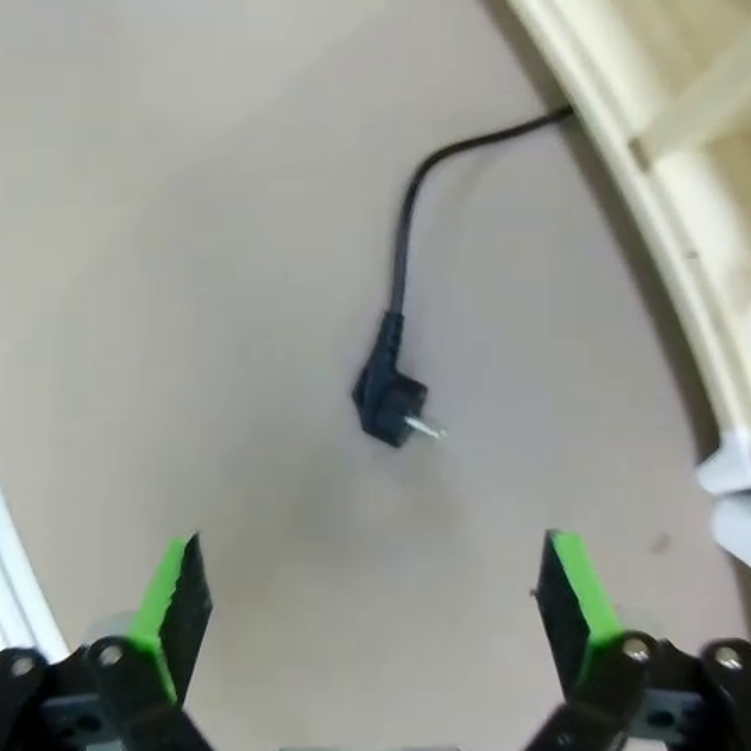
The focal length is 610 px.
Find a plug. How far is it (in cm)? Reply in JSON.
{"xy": [388, 400], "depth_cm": 30.5}
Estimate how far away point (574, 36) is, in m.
0.300
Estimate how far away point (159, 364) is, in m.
0.330
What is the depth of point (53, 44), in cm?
34.3
